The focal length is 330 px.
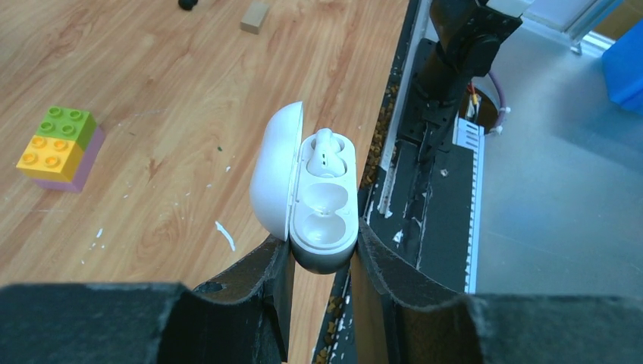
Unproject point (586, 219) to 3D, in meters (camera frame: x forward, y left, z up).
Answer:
(0.414, -0.331, -0.044)

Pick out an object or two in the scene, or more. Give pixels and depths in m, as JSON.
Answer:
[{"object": "white charging case", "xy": [322, 205], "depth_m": 0.121}]

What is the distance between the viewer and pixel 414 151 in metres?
0.403

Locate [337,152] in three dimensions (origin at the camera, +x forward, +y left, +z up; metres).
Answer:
(0.138, -0.004, 0.014)

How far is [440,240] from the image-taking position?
352mm

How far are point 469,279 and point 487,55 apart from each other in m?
0.238

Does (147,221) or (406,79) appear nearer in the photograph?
(147,221)

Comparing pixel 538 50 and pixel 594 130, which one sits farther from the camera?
pixel 538 50

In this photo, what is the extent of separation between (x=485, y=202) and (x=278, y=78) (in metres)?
0.294

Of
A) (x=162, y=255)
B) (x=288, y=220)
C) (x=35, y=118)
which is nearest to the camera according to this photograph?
(x=288, y=220)

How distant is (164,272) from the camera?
0.281 metres

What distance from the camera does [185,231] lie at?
11.82 inches

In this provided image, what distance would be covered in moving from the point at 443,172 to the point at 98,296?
392mm

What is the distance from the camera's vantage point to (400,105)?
17.14 inches

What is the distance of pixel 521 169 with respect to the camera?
0.429 m

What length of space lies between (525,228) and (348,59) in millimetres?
311

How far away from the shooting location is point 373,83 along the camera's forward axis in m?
0.440

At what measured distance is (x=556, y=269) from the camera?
1.212ft
